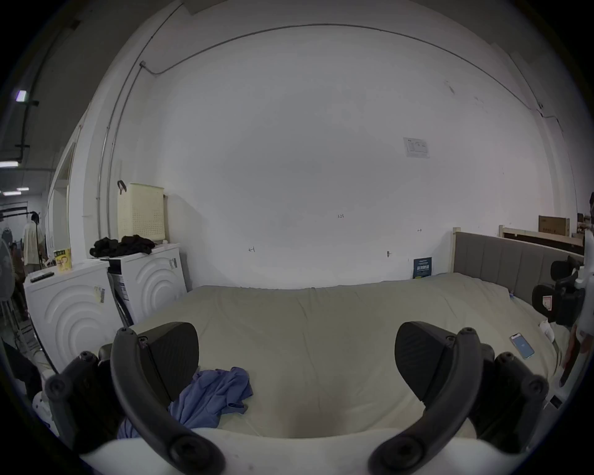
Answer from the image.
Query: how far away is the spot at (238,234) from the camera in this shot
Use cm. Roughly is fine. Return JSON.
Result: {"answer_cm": 127}
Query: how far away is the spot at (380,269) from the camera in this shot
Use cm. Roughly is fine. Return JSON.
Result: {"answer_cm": 118}
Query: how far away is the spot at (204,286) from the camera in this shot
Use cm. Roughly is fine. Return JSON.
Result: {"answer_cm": 119}
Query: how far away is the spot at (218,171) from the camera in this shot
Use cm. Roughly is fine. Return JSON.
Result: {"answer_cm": 124}
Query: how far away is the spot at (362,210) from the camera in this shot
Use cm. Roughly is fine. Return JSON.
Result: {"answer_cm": 115}
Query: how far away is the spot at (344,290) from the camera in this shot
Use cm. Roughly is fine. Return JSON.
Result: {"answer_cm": 105}
